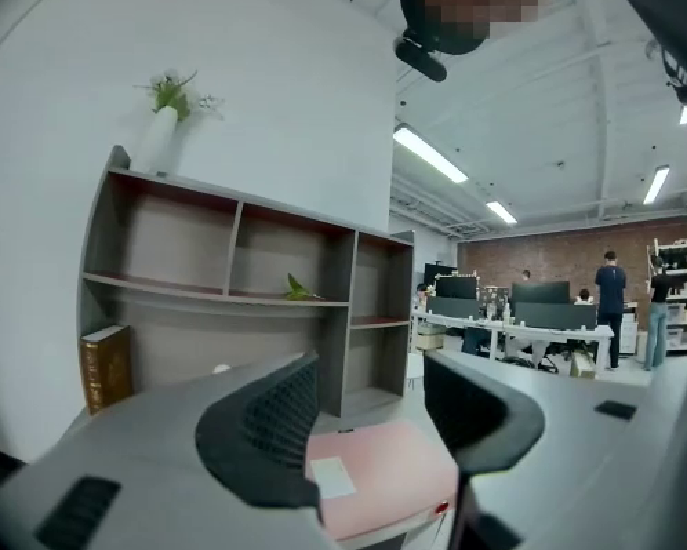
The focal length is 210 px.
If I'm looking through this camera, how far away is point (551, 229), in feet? 10.3
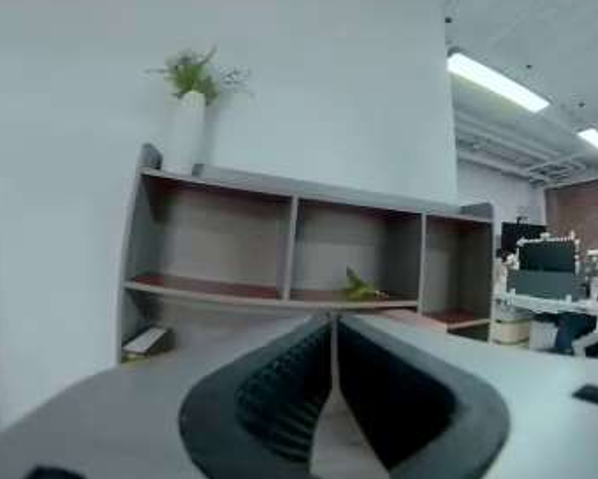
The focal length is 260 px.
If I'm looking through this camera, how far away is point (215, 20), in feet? 2.0
